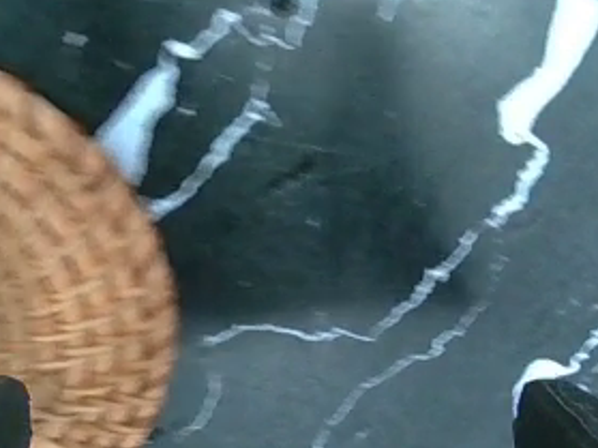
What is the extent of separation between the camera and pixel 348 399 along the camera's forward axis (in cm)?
17.2

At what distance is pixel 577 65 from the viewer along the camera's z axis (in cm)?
15.2

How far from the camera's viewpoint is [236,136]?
0.149 m

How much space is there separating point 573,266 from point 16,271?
0.347 ft

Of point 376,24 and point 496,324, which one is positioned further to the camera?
point 496,324

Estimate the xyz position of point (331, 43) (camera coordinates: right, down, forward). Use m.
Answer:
(0.005, -0.030, 0.145)

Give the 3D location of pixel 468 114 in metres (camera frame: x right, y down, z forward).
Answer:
(0.030, -0.019, 0.153)

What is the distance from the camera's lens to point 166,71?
0.143m

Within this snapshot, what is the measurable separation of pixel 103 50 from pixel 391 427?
0.095 meters

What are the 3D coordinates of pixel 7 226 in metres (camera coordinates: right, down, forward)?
(-0.049, 0.001, 0.143)

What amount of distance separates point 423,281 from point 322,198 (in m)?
0.027

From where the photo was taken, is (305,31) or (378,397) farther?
(378,397)

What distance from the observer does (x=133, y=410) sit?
0.160 metres

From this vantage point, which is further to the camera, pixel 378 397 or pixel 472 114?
pixel 378 397

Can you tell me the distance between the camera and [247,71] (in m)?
0.145

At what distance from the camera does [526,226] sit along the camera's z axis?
163 millimetres

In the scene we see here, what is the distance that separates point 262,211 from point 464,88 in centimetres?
4.2

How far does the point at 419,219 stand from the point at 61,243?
0.065m

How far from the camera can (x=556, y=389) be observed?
13.3 cm

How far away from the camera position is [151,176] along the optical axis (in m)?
0.149
